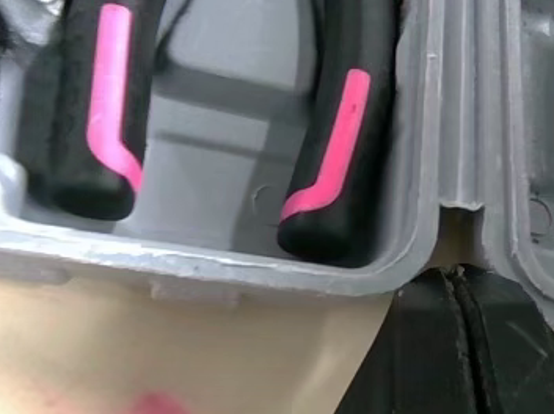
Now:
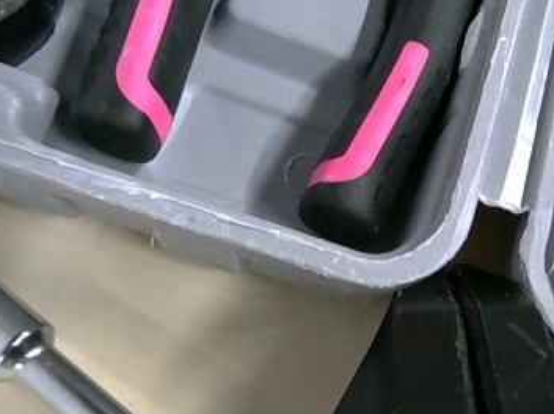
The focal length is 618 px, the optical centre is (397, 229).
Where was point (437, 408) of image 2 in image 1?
on the gripper
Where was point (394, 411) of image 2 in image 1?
on the gripper
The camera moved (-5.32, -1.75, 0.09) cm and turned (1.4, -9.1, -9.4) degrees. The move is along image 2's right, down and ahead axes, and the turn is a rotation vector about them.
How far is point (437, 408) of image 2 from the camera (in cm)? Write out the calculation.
Same point in image 1: it moves with the camera, so can't triangulate
Depth by eye ≈ 6.2 cm
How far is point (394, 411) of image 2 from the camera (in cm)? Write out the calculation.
Same point in image 1: it moves with the camera, so can't triangulate
Depth by eye ≈ 6.2 cm
